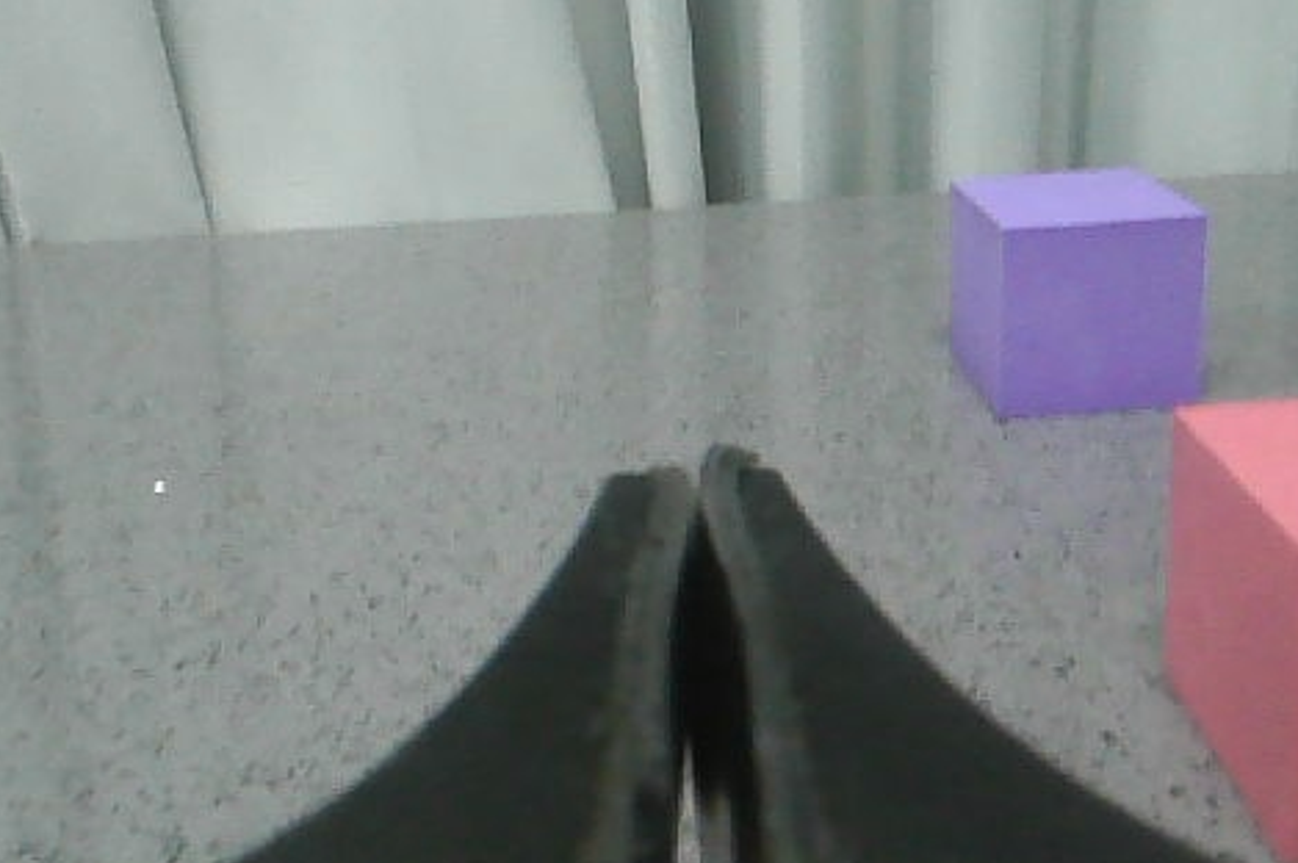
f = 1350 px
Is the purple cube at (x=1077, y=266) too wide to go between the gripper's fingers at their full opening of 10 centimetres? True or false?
False
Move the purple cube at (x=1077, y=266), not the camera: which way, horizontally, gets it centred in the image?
left
